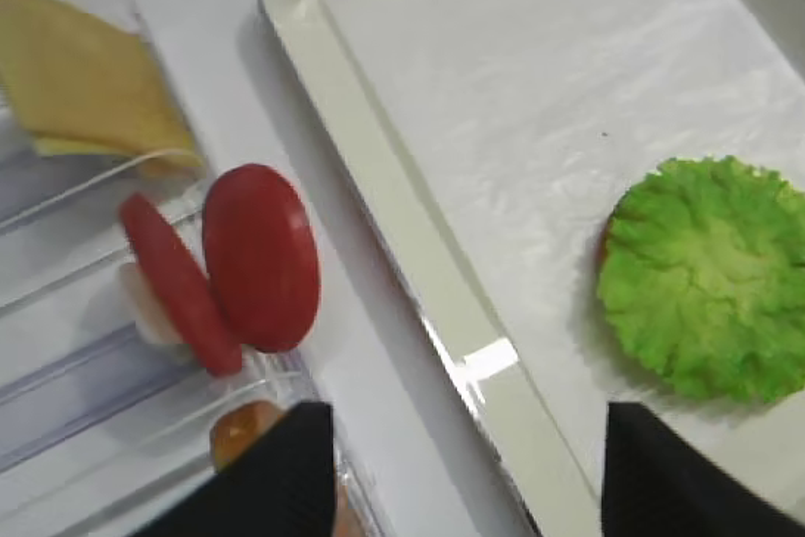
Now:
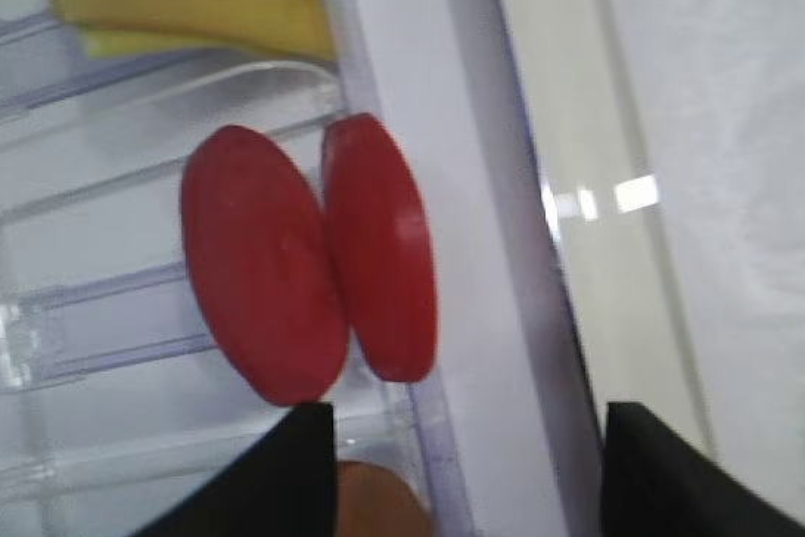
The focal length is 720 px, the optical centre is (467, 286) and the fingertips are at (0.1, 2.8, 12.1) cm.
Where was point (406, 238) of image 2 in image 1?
[295, 228]
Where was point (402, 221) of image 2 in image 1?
[292, 217]
